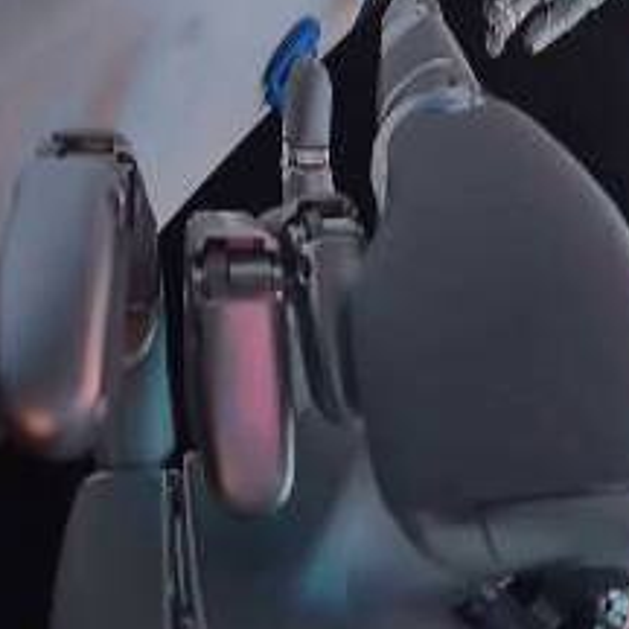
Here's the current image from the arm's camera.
Could you tell me how far apart the point at <115, 94> and the point at <248, 16> really are? 98 millimeters
please estimate depth for the point at <248, 16> 212 millimeters
Out of the point at <283, 21> and the point at <627, 33>, which one is the farther away? the point at <627, 33>
Between the point at <68, 39> and the point at <179, 91>, how far is it? 102 millimeters
